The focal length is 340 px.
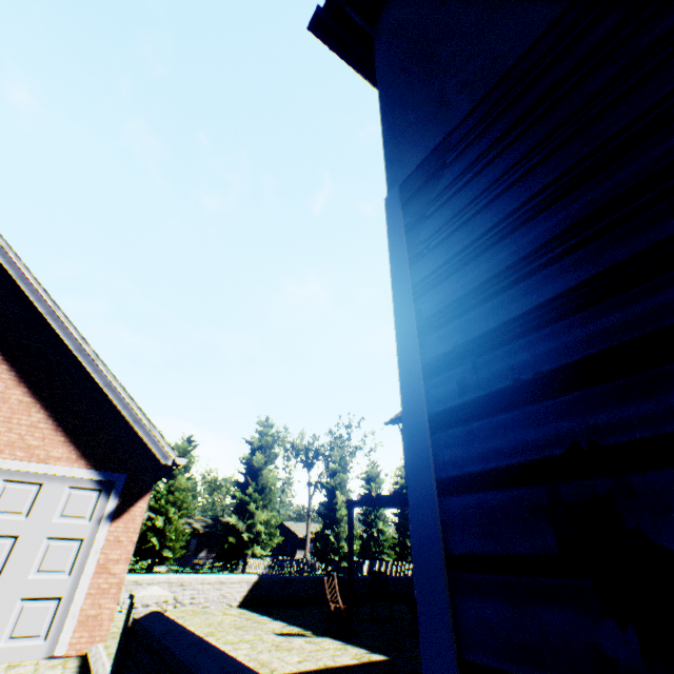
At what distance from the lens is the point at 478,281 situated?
139cm

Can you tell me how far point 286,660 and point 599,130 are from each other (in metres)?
7.53

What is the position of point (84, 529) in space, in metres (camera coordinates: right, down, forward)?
(-5.11, 3.89, 6.83)

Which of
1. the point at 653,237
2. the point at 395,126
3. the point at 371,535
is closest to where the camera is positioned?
the point at 653,237

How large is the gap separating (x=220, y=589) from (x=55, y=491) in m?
6.72

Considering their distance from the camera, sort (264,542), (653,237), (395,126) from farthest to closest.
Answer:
1. (264,542)
2. (395,126)
3. (653,237)

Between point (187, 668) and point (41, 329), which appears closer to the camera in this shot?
point (187, 668)

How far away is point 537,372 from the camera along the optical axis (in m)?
1.06

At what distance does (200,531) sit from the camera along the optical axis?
48.3 m

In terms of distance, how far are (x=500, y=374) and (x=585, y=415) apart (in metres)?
0.29

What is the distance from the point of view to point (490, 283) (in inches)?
52.6

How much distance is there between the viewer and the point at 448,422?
1283 mm

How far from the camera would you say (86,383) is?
7.89 m

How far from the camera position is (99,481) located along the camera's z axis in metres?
7.29

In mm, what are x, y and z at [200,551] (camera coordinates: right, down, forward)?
(-19539, 30704, 48281)

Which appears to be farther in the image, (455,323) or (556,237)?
(455,323)

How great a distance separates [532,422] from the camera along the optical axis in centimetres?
103

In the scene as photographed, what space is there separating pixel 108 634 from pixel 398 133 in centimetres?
1001

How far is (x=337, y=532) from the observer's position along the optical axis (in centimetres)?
3444

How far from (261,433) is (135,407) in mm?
29155

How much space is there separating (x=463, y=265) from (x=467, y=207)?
32 cm

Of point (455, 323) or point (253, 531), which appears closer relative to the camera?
point (455, 323)

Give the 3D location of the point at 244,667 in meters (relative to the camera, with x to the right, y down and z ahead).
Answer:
(-0.56, 2.00, 2.04)
